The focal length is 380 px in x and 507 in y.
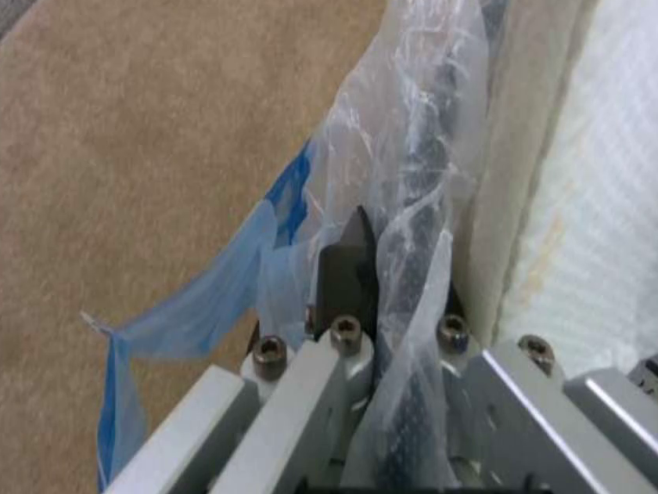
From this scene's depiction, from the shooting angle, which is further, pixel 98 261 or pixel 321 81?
pixel 321 81

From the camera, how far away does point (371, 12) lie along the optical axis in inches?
24.61

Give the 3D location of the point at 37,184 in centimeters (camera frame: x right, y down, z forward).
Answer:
(-28.8, -4.7, 38.7)

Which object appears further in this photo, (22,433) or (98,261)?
(98,261)

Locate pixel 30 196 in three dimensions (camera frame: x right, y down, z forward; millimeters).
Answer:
(-290, -37, 382)

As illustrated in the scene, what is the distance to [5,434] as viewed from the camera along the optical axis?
31.6cm

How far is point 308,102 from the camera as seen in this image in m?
0.523

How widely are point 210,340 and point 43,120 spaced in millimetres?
255

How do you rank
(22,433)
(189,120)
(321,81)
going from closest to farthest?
(22,433), (189,120), (321,81)

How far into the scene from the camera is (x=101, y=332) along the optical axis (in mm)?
359

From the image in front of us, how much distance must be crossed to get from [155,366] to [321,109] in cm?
31.6

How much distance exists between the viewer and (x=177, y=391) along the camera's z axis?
1.173 ft

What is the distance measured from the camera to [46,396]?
33.2 cm

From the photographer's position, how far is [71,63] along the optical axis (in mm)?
442

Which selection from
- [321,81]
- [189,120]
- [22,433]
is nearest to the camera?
[22,433]

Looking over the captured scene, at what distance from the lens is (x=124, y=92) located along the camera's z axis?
1.472 feet

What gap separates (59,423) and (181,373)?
0.320ft

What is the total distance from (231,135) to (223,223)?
0.303 feet

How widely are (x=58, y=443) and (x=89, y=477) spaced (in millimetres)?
34

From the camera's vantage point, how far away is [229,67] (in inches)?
19.84

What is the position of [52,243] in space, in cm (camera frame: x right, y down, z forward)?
(-26.3, -0.3, 37.3)

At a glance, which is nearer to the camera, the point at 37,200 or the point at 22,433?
the point at 22,433

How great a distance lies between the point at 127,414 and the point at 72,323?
0.082 metres
